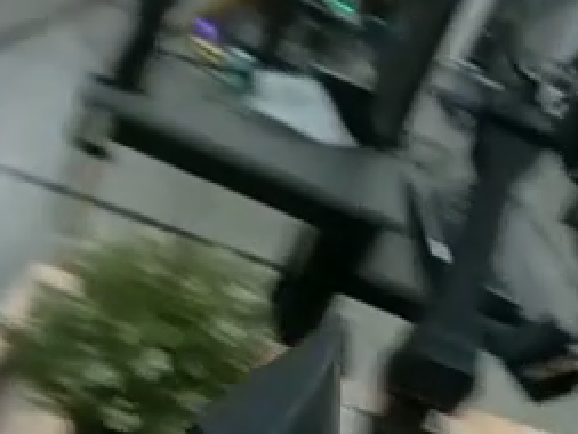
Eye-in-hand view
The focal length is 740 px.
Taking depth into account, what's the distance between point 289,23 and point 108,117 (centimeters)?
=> 306.5 centimeters.
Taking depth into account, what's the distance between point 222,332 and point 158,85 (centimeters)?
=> 65.6 centimeters.
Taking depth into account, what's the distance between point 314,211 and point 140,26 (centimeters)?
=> 32.8 centimeters.
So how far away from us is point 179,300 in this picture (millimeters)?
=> 507 millimeters.
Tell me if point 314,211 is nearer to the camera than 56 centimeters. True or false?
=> False.
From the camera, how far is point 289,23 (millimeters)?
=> 3940 millimeters.
